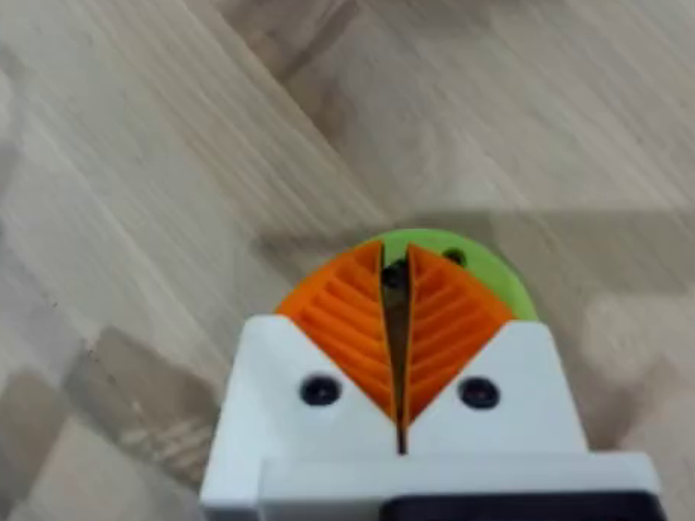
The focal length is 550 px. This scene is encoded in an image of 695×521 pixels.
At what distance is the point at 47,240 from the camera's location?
0.250 meters

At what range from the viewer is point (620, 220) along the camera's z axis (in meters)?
0.206

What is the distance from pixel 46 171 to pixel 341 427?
0.192 meters

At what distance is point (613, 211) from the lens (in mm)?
206

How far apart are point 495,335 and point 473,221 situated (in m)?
0.069

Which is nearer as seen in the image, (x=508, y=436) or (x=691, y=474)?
(x=508, y=436)

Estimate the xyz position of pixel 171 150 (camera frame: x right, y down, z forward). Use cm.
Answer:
(-7.4, -4.6, 23.8)

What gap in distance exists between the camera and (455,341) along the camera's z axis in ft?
0.533

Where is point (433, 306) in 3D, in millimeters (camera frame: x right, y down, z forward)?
(27, 14, 172)

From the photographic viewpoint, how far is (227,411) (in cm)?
13.6

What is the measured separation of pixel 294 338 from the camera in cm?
15.6

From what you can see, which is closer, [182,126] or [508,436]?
[508,436]

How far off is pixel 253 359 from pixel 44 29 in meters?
0.193

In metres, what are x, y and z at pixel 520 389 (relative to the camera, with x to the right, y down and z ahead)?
(0.044, 0.033, 0.139)

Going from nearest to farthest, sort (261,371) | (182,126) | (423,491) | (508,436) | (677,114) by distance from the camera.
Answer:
(423,491) → (508,436) → (261,371) → (677,114) → (182,126)

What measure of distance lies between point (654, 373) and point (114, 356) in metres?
0.221

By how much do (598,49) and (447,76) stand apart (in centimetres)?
5.9

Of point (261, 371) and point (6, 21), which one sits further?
point (6, 21)

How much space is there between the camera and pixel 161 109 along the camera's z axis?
0.239m

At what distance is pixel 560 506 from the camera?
0.098m

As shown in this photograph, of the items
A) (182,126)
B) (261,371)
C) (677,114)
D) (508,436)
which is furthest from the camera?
(182,126)

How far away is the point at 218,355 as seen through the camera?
23.7 cm

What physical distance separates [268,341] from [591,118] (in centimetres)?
14.8
